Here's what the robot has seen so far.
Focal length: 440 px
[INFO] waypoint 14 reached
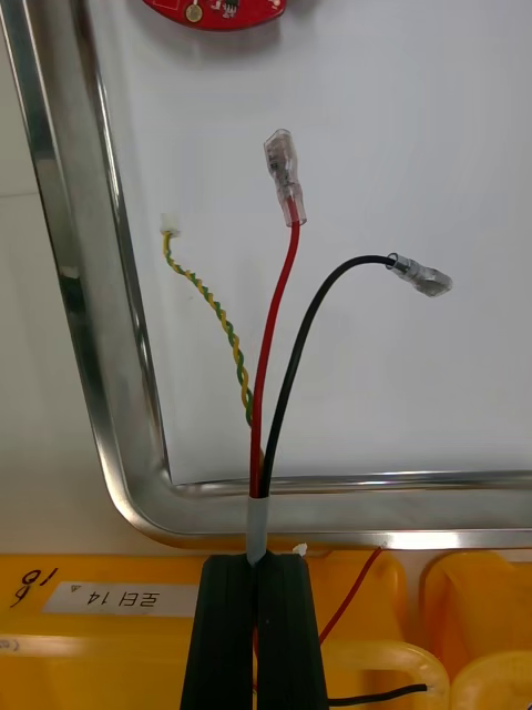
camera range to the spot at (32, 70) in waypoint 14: 0.161 m
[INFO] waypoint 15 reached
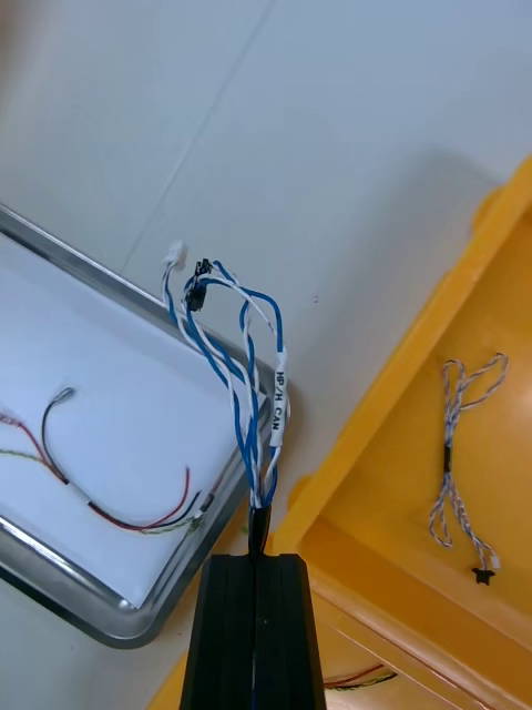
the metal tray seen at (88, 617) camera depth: 0.342 m
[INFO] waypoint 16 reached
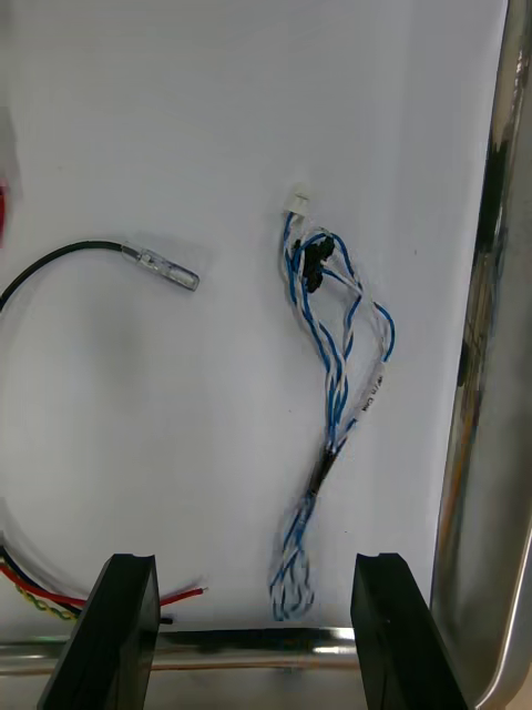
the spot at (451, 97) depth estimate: 0.112 m
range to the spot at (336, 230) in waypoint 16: 0.122 m
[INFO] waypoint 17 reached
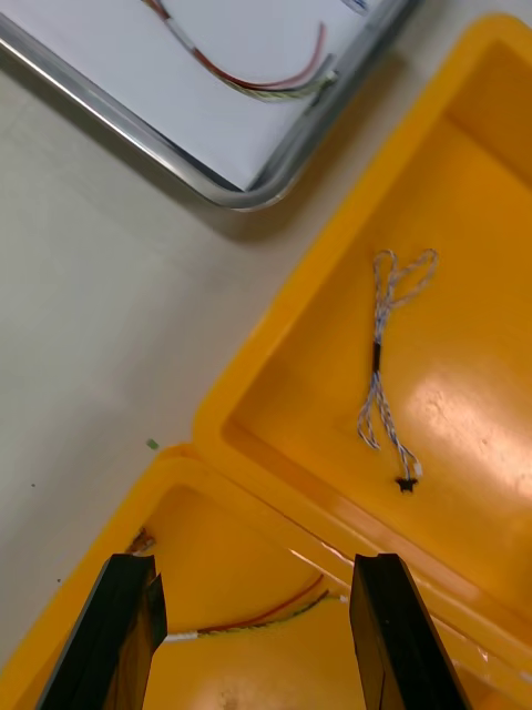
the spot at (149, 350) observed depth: 0.292 m
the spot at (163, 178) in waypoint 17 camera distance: 0.290 m
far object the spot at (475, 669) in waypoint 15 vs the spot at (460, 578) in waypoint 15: the spot at (460, 578) in waypoint 15
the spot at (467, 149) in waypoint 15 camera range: 0.306 m
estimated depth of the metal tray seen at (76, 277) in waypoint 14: 0.183 m
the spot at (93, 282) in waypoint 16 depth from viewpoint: 0.125 m
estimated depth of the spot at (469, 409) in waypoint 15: 0.318 m
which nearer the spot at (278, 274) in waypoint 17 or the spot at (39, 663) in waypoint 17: the spot at (39, 663) in waypoint 17
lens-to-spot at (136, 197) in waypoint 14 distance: 0.201 m
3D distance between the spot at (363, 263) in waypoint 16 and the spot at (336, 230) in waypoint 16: 0.012 m
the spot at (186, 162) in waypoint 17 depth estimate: 0.288 m
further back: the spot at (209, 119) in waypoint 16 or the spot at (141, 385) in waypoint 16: the spot at (141, 385) in waypoint 16
